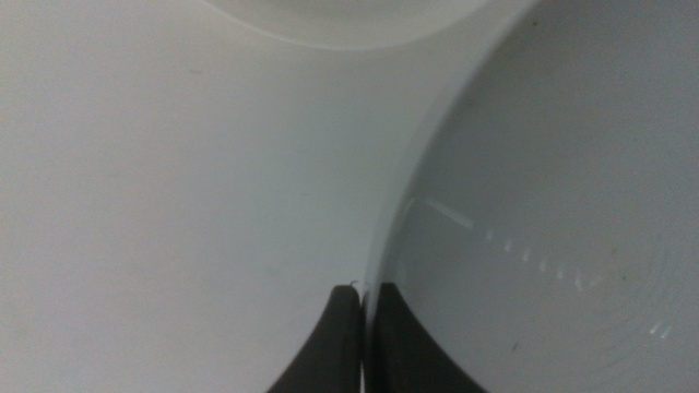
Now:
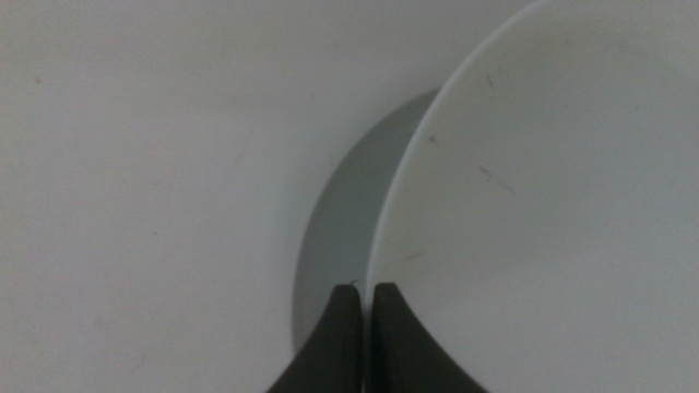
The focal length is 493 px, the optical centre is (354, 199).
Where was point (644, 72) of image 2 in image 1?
out of view
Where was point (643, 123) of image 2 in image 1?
out of view
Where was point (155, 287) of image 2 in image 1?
[319, 232]
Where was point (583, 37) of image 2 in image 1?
out of view
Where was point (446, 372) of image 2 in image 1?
on the gripper
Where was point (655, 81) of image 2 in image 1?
out of view
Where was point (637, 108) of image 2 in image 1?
out of view
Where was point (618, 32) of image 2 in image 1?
out of view
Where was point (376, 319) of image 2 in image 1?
on the gripper
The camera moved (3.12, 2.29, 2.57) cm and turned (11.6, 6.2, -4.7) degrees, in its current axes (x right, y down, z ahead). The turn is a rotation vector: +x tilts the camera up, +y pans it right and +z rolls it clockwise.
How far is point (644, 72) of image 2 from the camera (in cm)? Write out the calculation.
In image 1: out of view, so can't triangulate
Depth ≈ 16.4 cm
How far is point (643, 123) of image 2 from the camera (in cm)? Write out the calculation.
In image 1: out of view, so can't triangulate
Depth ≈ 16.6 cm
